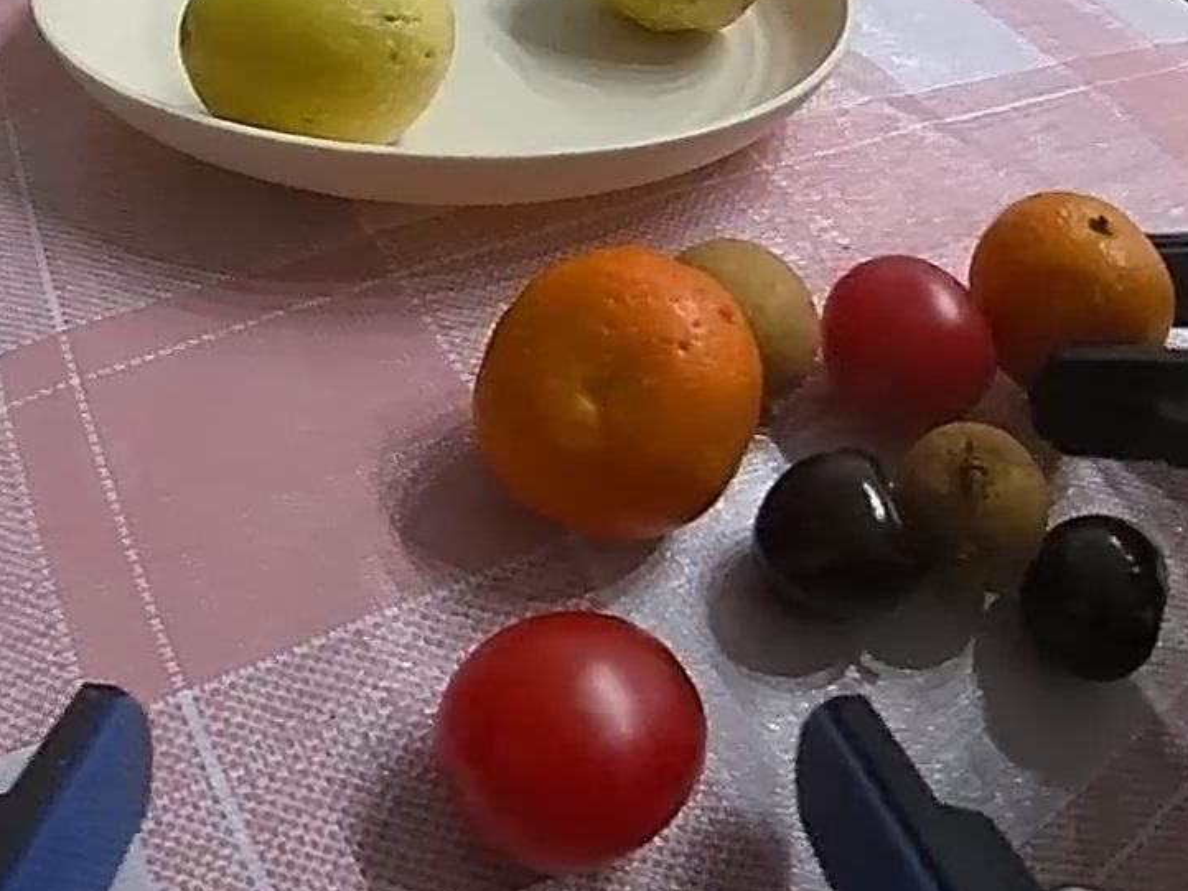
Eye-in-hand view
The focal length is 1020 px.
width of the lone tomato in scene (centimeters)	3
